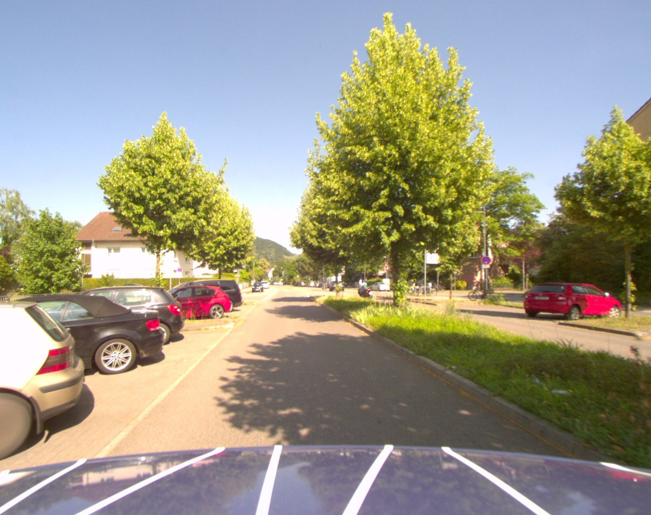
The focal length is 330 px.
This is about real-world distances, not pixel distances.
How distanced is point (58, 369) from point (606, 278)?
27.4 m

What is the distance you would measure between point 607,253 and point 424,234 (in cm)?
1692

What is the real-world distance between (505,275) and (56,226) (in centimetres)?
5715

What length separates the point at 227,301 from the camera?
13.5 m

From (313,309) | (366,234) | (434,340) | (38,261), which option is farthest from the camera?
(38,261)

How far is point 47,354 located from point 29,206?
207ft

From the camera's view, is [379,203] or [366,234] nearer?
[379,203]

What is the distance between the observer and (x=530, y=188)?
46.9 meters

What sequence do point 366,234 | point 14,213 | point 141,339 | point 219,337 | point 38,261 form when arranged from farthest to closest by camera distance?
point 14,213
point 38,261
point 366,234
point 219,337
point 141,339

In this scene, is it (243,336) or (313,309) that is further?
(313,309)

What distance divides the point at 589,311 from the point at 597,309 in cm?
50

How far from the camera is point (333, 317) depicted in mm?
13828

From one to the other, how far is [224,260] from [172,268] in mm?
23681

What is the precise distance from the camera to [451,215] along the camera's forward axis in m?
11.3

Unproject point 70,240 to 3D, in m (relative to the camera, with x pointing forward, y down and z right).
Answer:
(20.69, -1.22, -17.94)

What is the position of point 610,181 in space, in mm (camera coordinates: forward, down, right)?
(11845, -2278, 8683)

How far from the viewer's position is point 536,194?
45.4m

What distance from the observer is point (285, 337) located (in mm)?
9443

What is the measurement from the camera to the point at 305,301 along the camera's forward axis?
2368 centimetres

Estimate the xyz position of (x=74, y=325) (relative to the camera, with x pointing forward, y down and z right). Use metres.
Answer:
(5.67, 1.31, -4.95)

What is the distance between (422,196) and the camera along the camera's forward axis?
392 inches

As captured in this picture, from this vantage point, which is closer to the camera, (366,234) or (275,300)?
(366,234)

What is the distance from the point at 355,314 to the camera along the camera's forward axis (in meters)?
11.4
